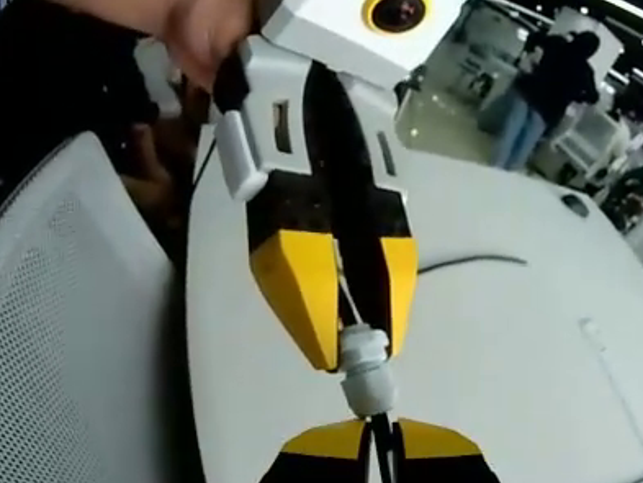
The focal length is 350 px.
The distance between the camera and pixel [85, 280] comes out to 23 cm.
Ranking pixel [547, 167] and pixel [247, 61] by depth, the farther comes out as pixel [547, 167].
From where the picture was taken, pixel [504, 259] is about 51 cm away.
Looking through the camera, pixel [481, 187] is about 68 cm away.
Measured in 3D, the distance from pixel [247, 61] to pixel [85, 280] is 22 cm.
Pixel [504, 259] and pixel [481, 187] are 22 cm apart.
The actual distance between pixel [625, 398] and pixel [241, 442] is close to 57 cm.
